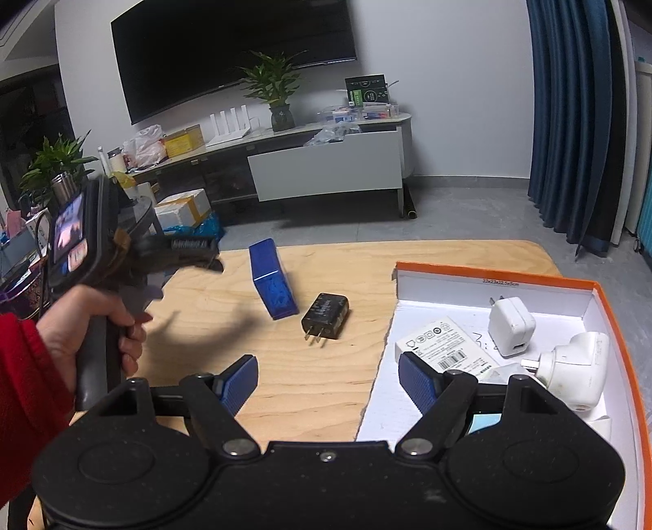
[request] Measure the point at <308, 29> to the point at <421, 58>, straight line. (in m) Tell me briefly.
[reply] Straight-line distance, the point at <308, 29> to the point at <421, 58>: 0.554m.
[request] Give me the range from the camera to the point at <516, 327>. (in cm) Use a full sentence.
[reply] The estimated depth of the point at <516, 327> from the camera is 21.7cm.
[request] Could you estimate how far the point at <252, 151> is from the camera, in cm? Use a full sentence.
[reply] In camera coordinates, the point at <252, 151> has a depth of 121.5cm.
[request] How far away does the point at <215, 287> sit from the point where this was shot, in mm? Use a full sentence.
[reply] Seen from the camera, the point at <215, 287> lies at a depth of 413mm.
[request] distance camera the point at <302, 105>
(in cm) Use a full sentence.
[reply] Looking through the camera, the point at <302, 105> is about 136.5cm away.
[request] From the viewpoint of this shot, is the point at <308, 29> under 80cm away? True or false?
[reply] False.
